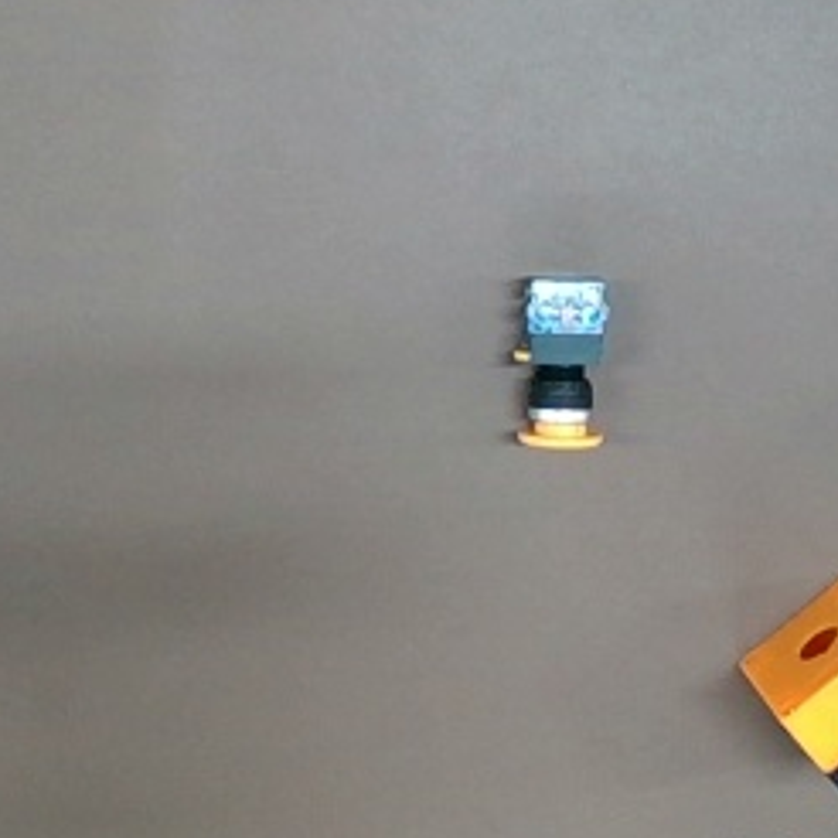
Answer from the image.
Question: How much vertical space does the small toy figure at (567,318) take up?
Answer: 3 cm

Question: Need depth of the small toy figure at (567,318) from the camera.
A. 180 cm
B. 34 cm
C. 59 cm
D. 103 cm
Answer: C. 59 cm

